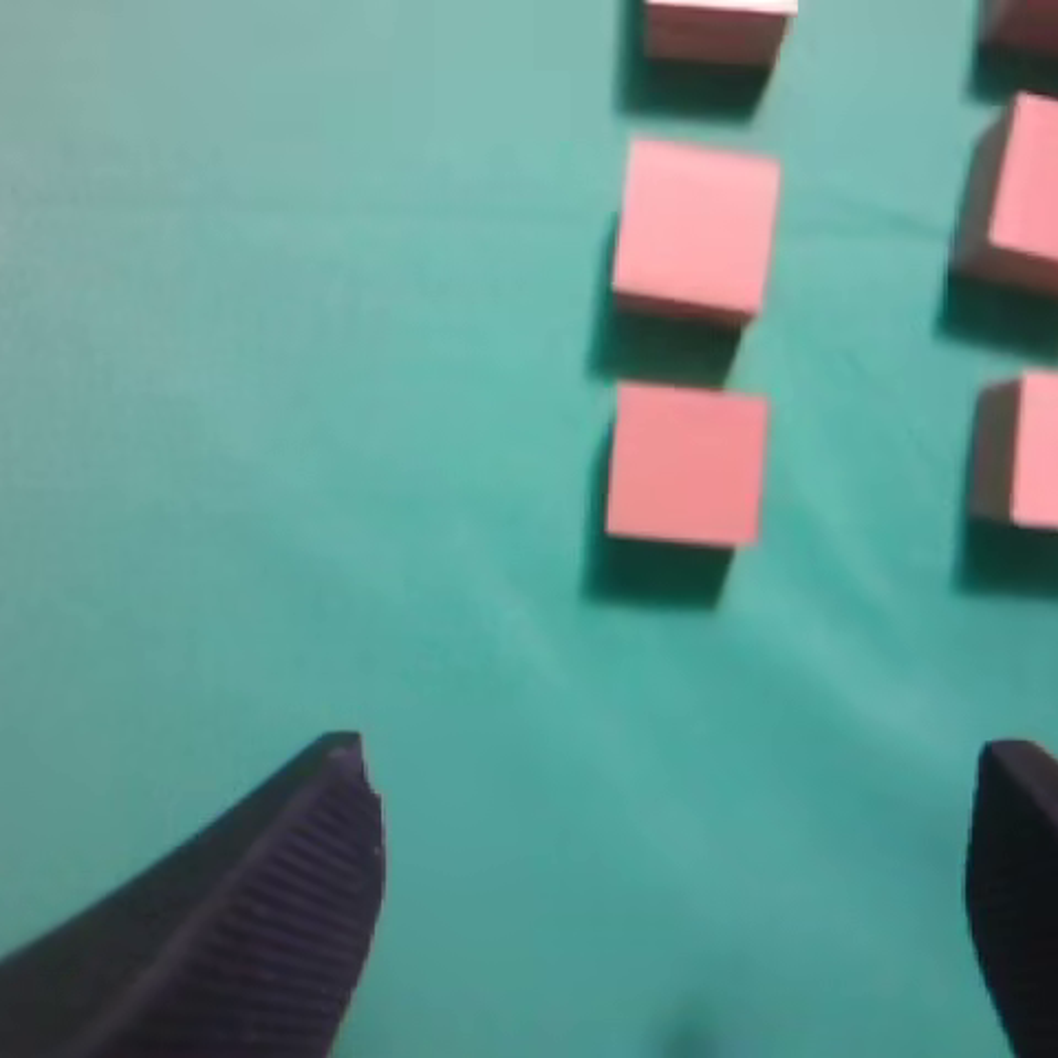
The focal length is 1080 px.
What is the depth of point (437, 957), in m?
0.250
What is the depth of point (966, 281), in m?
0.248
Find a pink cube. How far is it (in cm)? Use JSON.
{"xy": [691, 446], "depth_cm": 21.8}
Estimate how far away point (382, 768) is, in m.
0.248
